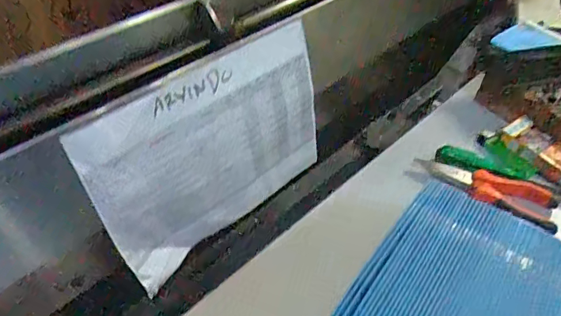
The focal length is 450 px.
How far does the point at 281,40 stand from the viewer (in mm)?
523

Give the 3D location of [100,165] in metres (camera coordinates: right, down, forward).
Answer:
(-0.163, 0.007, 0.410)

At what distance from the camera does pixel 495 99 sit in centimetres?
63.3

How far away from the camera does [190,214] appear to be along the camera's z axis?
1.699ft

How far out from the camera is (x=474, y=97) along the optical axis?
2.086 feet

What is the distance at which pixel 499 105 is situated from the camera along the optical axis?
0.64m

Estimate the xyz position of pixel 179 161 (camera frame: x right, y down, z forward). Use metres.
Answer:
(-0.104, 0.003, 0.467)

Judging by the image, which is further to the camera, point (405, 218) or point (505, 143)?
point (505, 143)

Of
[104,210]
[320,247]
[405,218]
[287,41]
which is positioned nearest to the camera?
[405,218]

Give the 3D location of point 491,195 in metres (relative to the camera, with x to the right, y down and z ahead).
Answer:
(0.231, 0.041, 0.496)

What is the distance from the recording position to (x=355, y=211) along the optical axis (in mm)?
495

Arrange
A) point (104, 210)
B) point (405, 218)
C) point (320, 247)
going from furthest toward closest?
point (320, 247)
point (104, 210)
point (405, 218)

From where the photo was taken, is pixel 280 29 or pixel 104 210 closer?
pixel 104 210

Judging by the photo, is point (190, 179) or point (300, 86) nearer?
point (190, 179)

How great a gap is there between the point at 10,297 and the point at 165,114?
227mm

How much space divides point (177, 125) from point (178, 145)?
0.071 feet

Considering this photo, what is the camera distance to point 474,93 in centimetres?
63.4

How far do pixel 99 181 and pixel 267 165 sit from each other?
8.49 inches

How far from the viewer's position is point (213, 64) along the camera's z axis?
1.510 feet

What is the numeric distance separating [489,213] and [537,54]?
1.301 ft

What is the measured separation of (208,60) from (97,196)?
168 mm

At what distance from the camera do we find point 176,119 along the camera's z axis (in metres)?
0.45

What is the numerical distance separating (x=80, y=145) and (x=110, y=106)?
0.04 meters
